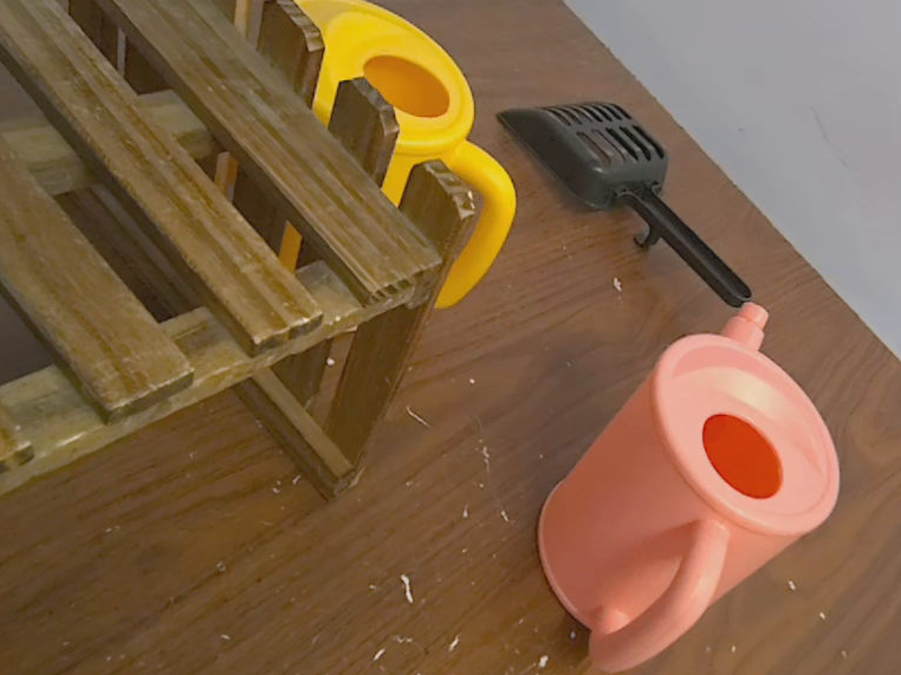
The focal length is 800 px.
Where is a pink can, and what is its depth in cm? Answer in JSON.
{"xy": [702, 480], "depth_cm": 31.8}
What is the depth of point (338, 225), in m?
0.25
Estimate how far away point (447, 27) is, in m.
0.65
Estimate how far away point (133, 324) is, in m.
0.20
